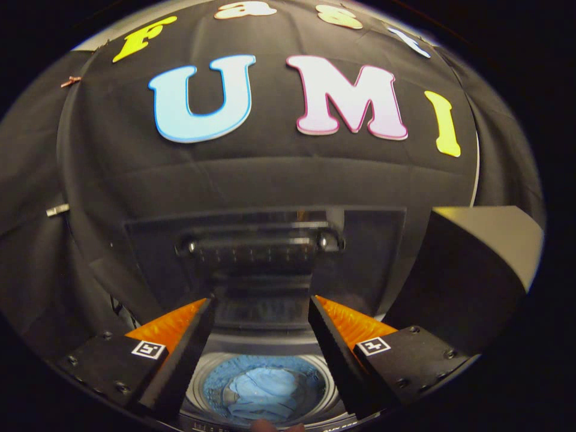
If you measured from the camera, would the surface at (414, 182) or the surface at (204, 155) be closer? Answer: the surface at (204, 155)
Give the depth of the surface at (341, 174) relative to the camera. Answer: about 20.9 inches
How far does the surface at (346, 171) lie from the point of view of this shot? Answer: about 20.8 inches
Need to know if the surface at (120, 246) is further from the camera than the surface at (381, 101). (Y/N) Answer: Y
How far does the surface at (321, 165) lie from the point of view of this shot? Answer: about 20.4 inches
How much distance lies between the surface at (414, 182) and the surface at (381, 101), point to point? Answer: about 12.5 inches
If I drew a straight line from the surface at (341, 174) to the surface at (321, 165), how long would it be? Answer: about 2.5 inches
